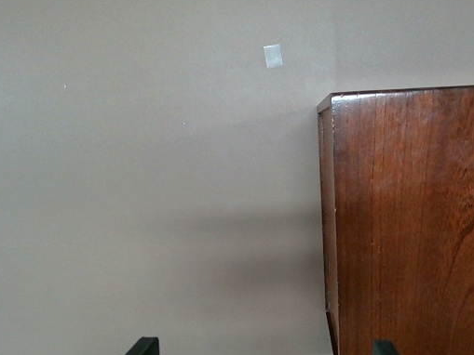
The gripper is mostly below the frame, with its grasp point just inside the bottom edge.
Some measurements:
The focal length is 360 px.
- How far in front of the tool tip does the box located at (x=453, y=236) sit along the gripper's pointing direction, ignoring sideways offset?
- 205 millimeters
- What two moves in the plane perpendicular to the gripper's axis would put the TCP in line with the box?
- Right: 178 millimeters and up: 21 millimeters
